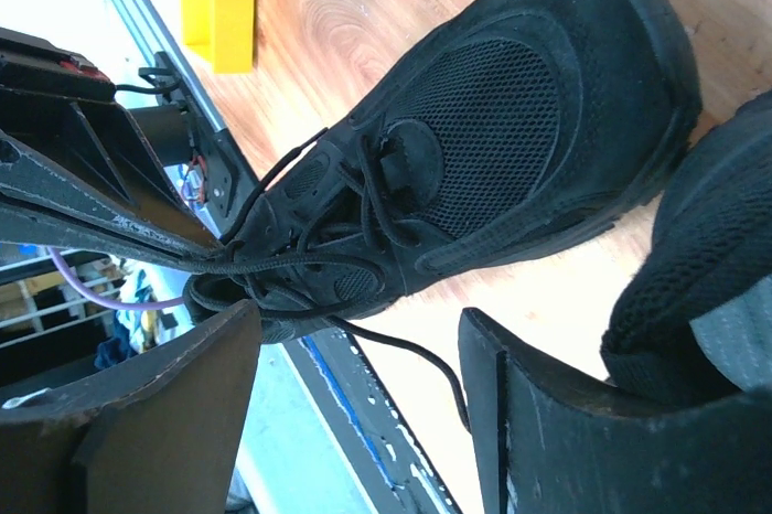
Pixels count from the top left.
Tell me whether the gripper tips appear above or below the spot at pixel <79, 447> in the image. above
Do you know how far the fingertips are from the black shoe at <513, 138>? approx. 7.0 cm
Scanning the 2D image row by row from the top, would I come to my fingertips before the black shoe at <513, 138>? no
